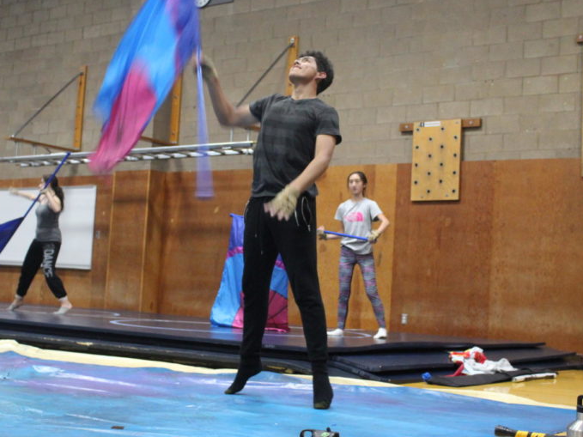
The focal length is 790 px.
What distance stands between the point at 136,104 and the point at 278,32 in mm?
7023

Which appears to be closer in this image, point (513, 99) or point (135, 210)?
point (513, 99)

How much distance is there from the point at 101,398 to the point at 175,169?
761cm

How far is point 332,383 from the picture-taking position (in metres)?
4.42

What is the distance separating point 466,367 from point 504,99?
152 inches

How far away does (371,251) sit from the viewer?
7332 mm

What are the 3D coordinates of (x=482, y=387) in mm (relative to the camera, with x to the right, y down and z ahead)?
(1188, 1049, 4917)

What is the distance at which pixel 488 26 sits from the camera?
8.57 meters

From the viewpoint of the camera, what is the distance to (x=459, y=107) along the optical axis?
28.4ft

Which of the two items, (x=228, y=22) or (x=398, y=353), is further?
(x=228, y=22)

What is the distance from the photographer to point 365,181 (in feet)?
24.8

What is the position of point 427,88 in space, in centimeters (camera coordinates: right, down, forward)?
(152, -145, 887)

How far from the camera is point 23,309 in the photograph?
29.9 feet

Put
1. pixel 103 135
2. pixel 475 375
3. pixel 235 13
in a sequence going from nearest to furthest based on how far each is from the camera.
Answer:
1. pixel 103 135
2. pixel 475 375
3. pixel 235 13

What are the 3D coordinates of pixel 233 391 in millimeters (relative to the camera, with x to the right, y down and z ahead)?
(-276, 816, 3745)

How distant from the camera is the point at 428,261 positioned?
867 cm

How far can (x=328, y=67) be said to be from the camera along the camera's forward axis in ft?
12.5

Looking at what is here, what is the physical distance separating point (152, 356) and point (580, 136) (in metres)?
4.92

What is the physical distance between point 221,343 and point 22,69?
852 centimetres

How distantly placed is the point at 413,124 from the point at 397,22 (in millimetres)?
1231

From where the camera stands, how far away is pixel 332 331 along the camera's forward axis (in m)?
7.14

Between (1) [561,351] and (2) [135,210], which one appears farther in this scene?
(2) [135,210]

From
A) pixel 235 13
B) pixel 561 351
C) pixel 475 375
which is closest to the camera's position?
pixel 475 375
